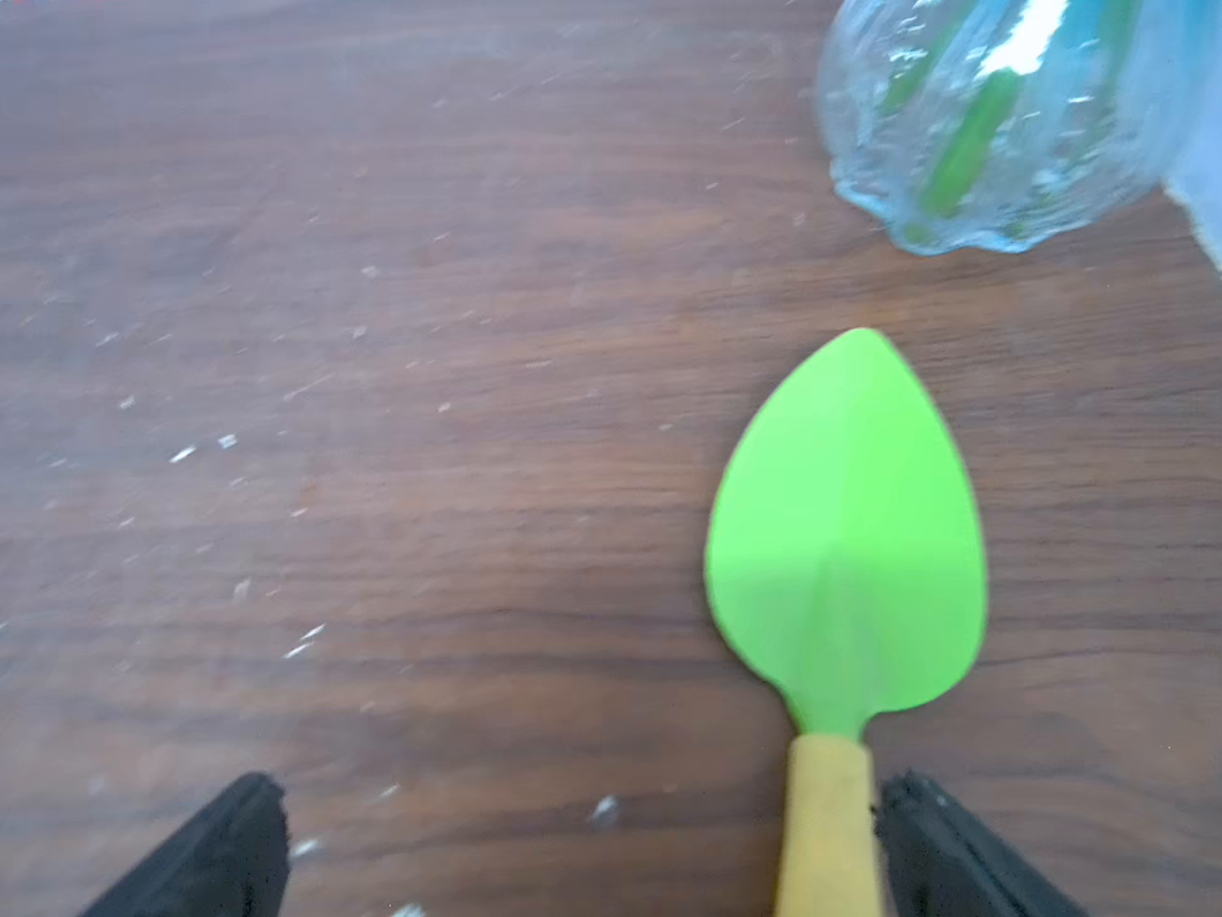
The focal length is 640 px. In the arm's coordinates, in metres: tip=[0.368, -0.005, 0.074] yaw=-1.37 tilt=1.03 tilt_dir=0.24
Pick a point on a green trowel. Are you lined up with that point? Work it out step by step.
Green trowel: at (848, 532)
Spot straight below the gripper: (590, 848)
Gap right in the image: about 0.073 m
Gap up in the image: about 0.072 m
Image right, in the arm's axes = (cos(yaw), sin(yaw)) = (cos(-1.37), sin(-1.37)) = (0.199, -0.980)
Image up, in the arm's axes = (-sin(yaw), cos(yaw)) = (0.980, 0.199)
Move = gap right * image right + gap up * image up = 0.073 * (0.199, -0.980) + 0.072 * (0.980, 0.199) = (0.085, -0.057) m
Goal = tip + move = (0.368, -0.005) + (0.085, -0.057) = (0.453, -0.062) m
Length of the move = sqrt(0.085^2 + (-0.057)^2) = 0.102 m
Lined up (within 0.02 m)? 0.102 >= 0.02, so no
